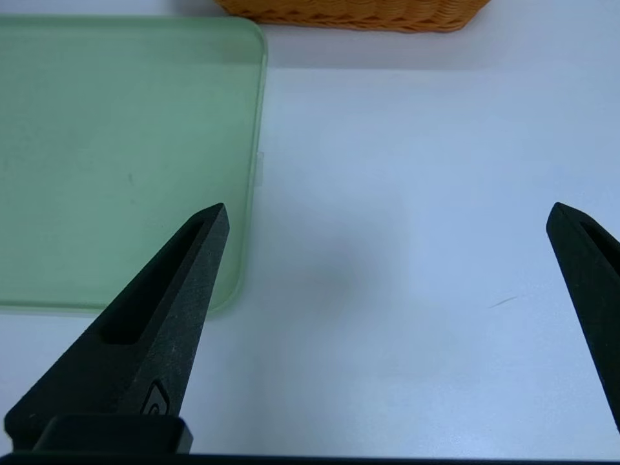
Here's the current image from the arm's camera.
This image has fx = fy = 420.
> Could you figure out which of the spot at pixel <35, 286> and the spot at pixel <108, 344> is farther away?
The spot at pixel <35, 286>, I'd say.
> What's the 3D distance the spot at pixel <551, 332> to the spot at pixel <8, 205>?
Around 0.446 m.
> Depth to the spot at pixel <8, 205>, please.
I'd estimate 0.372 m.
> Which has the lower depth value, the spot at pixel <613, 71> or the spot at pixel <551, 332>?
The spot at pixel <551, 332> sits closer.
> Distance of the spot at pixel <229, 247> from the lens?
0.340 m.
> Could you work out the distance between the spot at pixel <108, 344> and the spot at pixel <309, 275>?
About 0.256 m apart.
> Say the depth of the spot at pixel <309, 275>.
Looks like 0.328 m.
